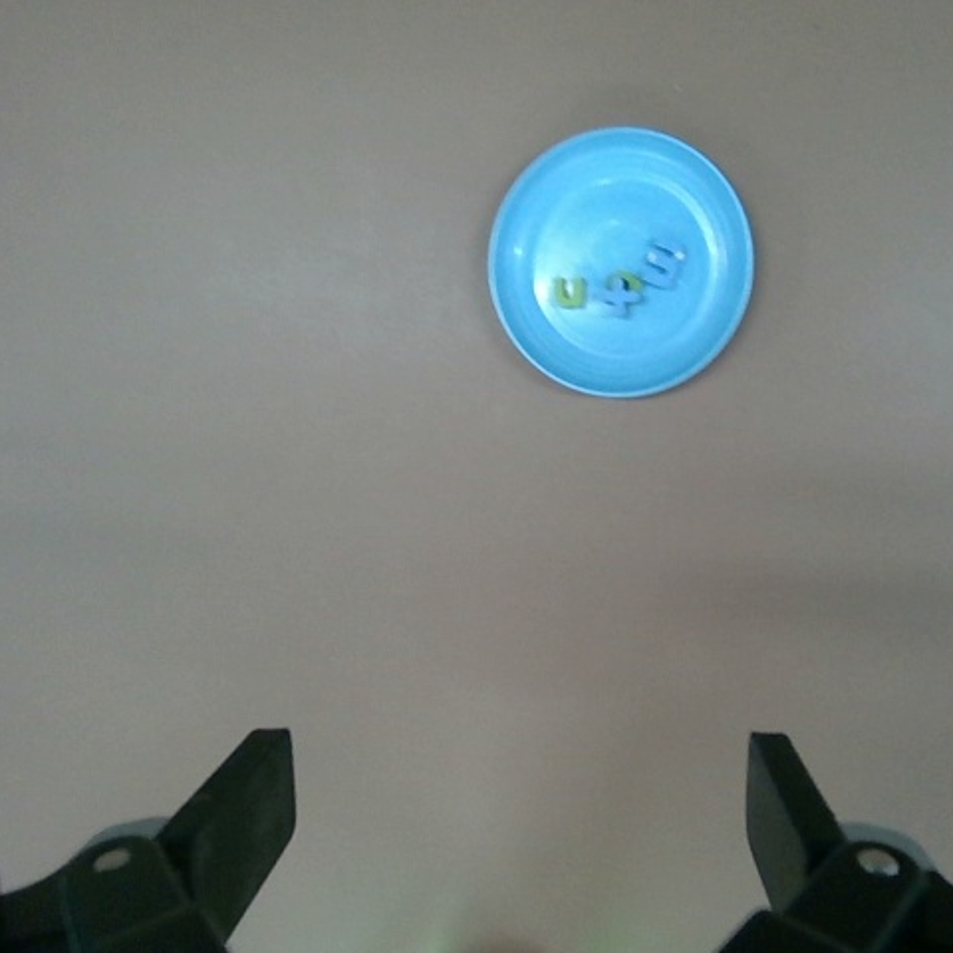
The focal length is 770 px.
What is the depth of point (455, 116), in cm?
60.2
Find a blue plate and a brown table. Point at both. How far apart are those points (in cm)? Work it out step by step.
Blue plate: at (693, 189), depth: about 58.3 cm
Brown table: at (225, 495), depth: about 66.0 cm
Gap in the image plane: about 45.5 cm
Depth gap = 66.0 - 58.3 = 7.7 cm
Straight-line distance = sqrt(gap in the image plane^2 + depth gap^2) = sqrt(45.5^2 + 7.7^2) = 46.1 cm
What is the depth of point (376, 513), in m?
0.653
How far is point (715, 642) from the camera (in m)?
0.649
